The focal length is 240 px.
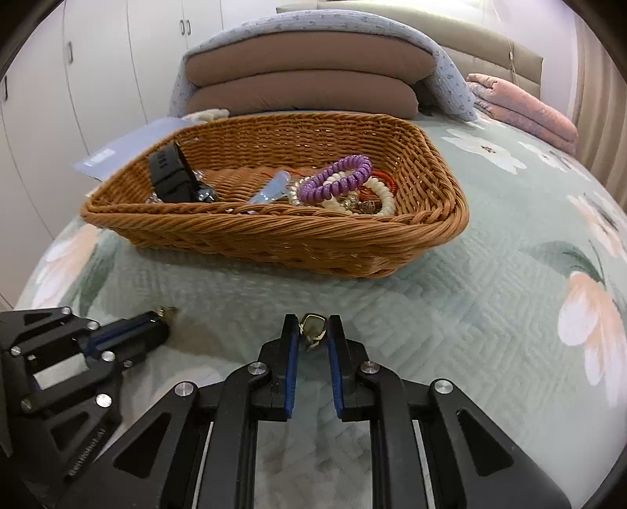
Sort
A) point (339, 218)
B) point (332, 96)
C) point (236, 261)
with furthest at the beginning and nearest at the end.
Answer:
point (332, 96) > point (236, 261) > point (339, 218)

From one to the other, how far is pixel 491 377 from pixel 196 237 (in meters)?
0.19

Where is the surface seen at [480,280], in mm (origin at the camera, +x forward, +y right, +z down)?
(144, 122, 15)

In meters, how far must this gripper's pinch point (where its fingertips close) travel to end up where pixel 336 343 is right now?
0.03

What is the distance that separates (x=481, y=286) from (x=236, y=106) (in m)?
0.62

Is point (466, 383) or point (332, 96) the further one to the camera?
point (332, 96)

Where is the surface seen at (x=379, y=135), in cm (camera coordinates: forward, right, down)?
(21.2, 6.8, -12.5)

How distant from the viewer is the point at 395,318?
5.15 inches

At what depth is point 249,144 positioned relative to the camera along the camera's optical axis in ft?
0.79

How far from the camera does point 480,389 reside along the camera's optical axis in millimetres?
94

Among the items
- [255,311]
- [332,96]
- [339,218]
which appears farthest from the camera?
[332,96]

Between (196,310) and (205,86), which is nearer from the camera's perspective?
(196,310)

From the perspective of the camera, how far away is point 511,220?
0.19 metres

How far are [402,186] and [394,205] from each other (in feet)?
0.06

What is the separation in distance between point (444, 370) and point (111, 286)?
0.833 ft

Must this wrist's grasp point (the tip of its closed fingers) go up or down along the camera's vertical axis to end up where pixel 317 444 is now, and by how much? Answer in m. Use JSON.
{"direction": "down", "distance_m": 0.048}

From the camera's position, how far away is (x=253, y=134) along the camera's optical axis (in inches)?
9.27

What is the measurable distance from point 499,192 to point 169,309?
0.37 metres

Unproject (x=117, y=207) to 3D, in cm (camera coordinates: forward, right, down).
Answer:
(11.8, -12.9, -3.5)

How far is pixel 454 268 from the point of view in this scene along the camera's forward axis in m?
0.15

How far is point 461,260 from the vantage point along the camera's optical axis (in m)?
0.16

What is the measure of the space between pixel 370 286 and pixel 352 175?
0.07 meters

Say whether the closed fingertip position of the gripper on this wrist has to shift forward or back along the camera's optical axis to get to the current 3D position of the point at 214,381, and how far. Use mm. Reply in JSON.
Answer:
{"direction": "back", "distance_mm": 20}

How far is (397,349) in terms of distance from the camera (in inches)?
4.64

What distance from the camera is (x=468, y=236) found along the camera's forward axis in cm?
17.5

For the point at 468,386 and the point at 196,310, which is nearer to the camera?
the point at 468,386

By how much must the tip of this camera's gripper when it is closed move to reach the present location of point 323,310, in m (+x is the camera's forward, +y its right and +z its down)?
(0.007, 0.005, -0.008)
